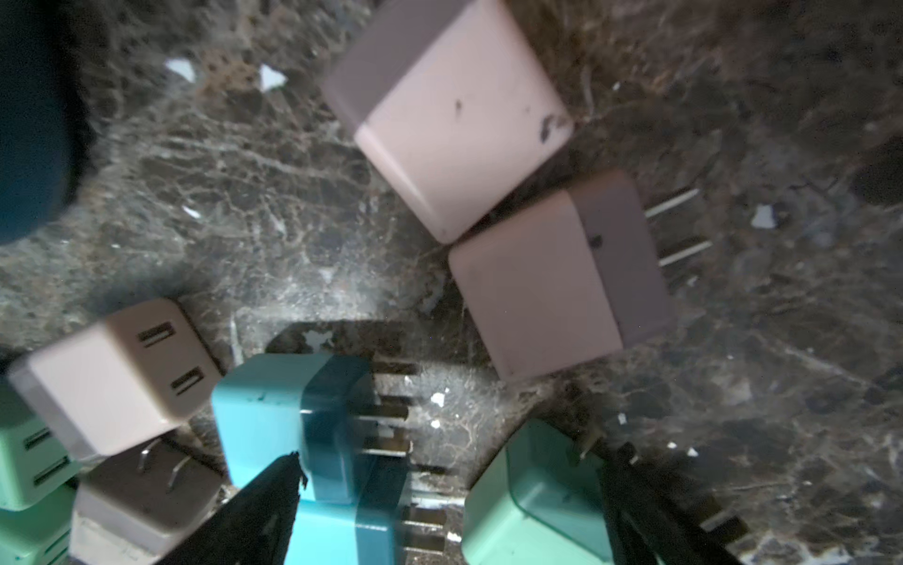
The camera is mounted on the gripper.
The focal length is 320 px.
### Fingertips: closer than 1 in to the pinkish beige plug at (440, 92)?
no

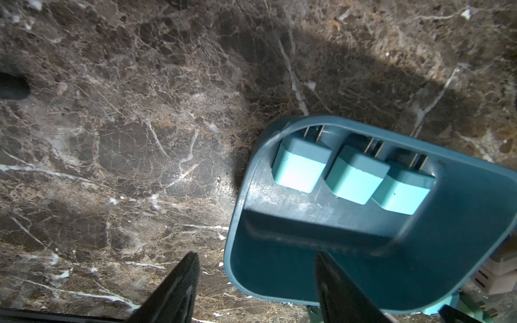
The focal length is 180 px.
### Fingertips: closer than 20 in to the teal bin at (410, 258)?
yes

